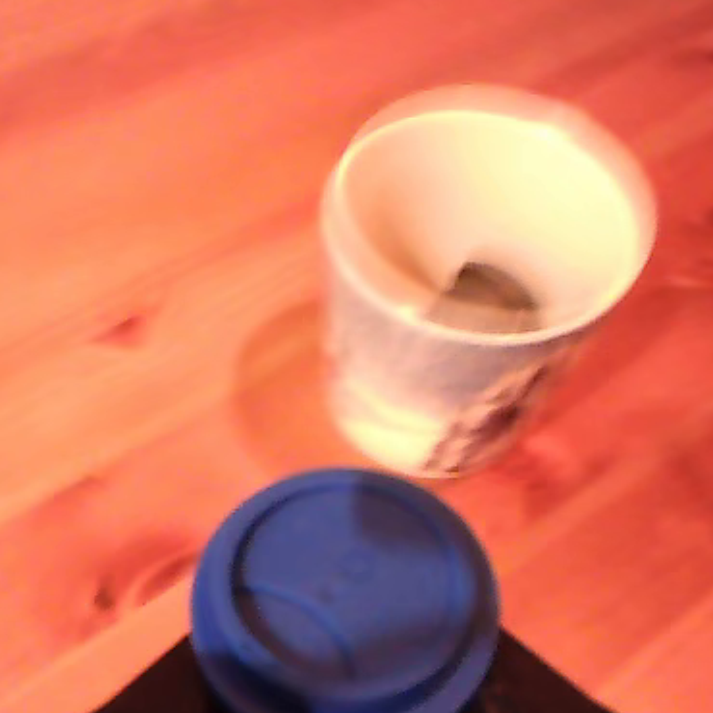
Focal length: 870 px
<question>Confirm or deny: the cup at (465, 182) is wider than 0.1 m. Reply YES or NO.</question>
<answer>NO</answer>
